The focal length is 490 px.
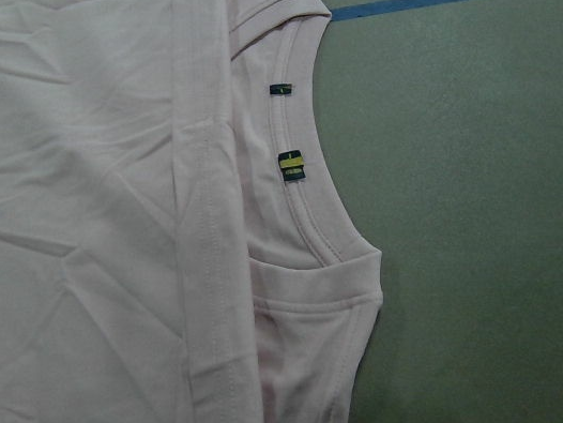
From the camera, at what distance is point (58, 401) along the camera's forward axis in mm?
226

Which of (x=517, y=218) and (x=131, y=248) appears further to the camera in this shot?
(x=131, y=248)

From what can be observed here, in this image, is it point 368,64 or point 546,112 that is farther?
point 368,64

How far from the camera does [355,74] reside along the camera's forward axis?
0.905ft

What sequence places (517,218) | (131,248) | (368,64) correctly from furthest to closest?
(368,64) → (131,248) → (517,218)

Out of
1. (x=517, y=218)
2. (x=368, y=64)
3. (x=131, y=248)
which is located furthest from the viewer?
(x=368, y=64)

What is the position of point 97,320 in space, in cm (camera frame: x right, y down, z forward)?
(-8.9, 5.3, 23.9)

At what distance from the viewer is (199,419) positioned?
8.31 inches

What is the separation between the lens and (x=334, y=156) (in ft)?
0.84

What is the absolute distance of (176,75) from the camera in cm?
29.1

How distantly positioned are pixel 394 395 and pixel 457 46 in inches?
7.34

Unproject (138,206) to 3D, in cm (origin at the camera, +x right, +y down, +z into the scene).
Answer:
(-7.6, -0.3, 26.1)

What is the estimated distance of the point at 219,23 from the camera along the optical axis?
12.04 inches

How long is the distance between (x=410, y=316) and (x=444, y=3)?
0.604ft

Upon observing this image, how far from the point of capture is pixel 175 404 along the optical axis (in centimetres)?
21.8

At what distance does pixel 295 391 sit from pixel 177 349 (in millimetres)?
58

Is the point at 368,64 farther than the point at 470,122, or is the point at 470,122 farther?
the point at 368,64

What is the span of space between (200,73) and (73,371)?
174mm

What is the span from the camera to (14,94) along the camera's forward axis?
1.015ft

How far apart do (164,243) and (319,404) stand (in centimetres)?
10.7

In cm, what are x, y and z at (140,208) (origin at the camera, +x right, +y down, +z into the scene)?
(-7.4, -0.2, 26.1)

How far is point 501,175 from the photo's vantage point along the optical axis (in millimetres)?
239

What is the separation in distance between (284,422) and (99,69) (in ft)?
0.77
